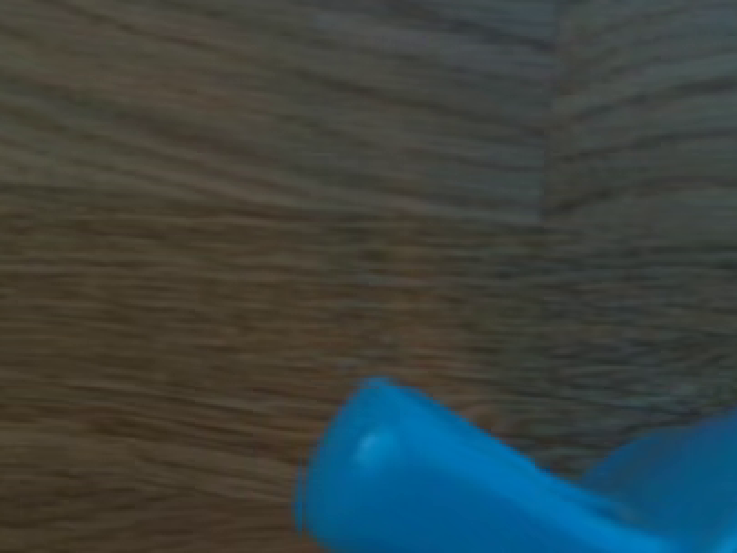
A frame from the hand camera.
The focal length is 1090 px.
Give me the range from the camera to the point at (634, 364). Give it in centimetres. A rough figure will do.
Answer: ~19 centimetres.
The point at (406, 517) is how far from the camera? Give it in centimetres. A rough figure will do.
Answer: ~10 centimetres.
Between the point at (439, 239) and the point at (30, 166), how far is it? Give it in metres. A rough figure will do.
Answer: ~0.07 metres.
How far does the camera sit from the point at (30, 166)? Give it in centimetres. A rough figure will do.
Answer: ~18 centimetres.
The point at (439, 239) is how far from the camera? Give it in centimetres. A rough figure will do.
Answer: ~19 centimetres.
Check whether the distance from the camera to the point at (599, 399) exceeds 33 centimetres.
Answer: Nope.
